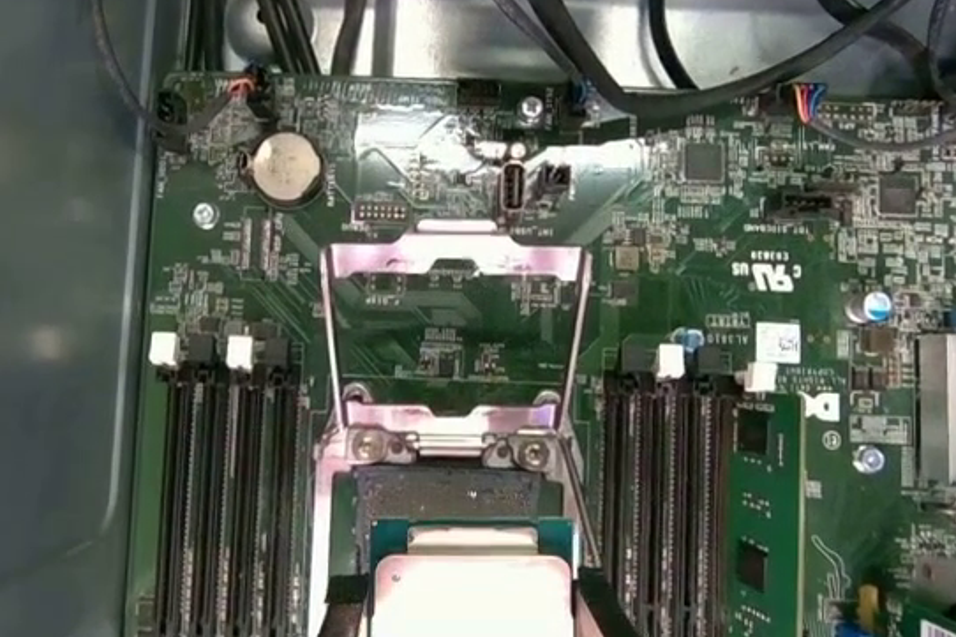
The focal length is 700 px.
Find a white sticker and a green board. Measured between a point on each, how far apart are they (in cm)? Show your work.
White sticker: pixel (776, 339), depth ≈ 20.3 cm
Green board: pixel (722, 224), depth ≈ 20.5 cm
Offset in the image plane ≈ 3.7 cm
Depth offset = 20.5 - 20.3 = 0.2 cm
Total distance = sqrt(offset in the image plane^2 + depth offset^2) = sqrt(3.7^2 + 0.2^2) = 3.7 cm
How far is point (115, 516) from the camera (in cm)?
19.2
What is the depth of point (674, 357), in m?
0.18
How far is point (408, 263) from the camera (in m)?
0.16
